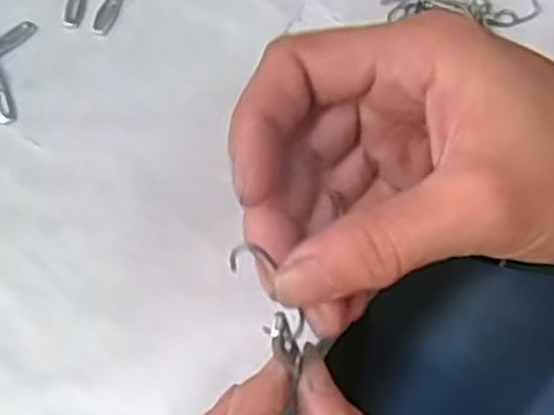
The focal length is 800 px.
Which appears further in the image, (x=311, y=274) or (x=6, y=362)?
(x=6, y=362)

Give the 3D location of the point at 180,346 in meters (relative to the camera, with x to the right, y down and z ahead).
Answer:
(-0.048, 0.069, 0.395)

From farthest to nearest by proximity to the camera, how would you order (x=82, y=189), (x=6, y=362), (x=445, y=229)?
(x=82, y=189) → (x=6, y=362) → (x=445, y=229)

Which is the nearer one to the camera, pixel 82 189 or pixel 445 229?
pixel 445 229

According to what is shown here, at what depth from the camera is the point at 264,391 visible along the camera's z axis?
22.7 centimetres

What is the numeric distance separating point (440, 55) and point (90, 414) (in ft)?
0.860

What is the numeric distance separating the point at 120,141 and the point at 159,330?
0.115 meters

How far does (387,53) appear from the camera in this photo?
0.661 ft

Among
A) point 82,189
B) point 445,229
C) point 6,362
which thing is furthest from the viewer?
point 82,189

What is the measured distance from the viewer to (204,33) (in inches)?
18.92

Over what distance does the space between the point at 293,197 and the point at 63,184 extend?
257 millimetres

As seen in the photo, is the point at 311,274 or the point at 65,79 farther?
the point at 65,79

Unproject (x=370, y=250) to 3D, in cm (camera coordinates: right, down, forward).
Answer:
(2.3, 1.0, 19.7)

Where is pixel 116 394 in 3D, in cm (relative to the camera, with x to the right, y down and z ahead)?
(-7.7, 9.0, 38.6)

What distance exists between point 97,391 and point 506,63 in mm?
267

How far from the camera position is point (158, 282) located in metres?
0.413

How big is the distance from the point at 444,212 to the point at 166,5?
1.102 feet

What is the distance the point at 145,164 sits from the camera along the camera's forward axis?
44.6 centimetres

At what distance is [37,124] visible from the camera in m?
0.457

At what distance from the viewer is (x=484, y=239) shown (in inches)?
7.65

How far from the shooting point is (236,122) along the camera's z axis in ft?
0.665

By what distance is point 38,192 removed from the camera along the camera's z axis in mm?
439

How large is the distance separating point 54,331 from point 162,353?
5.7 centimetres
